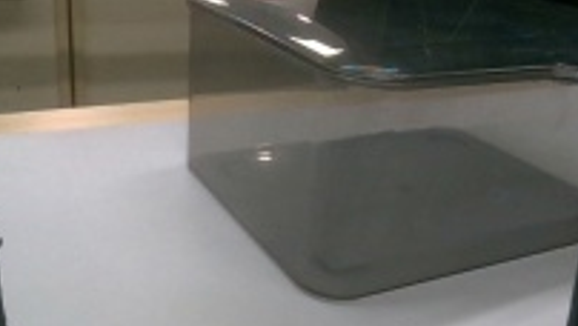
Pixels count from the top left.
camera depth of the point at (330, 110) (cm): 24
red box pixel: No red box in this image
distance from the box at (416, 144) to the point at (67, 273) (cm): 16
